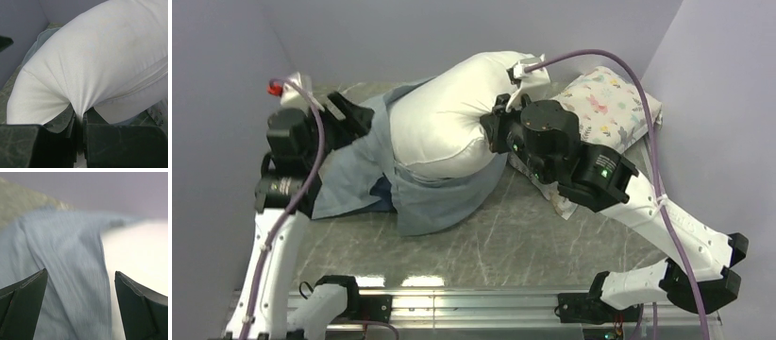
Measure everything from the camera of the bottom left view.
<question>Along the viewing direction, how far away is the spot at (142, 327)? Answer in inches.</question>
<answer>Measured from the camera, the spot at (142, 327) is 3.0 in away.</answer>
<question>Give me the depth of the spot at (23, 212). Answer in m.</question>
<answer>In this image, the depth of the spot at (23, 212) is roughly 0.500 m.</answer>
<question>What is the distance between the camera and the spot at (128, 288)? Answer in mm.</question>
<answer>From the viewpoint of this photo, the spot at (128, 288) is 101 mm away.</answer>
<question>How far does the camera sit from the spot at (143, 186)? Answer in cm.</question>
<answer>The z-distance from the camera to the spot at (143, 186) is 55.4 cm.</answer>
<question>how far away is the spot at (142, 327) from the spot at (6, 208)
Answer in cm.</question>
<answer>The real-world distance between the spot at (6, 208) and the spot at (142, 327) is approximately 53.8 cm.</answer>
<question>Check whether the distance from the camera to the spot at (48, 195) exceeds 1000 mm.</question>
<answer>No</answer>
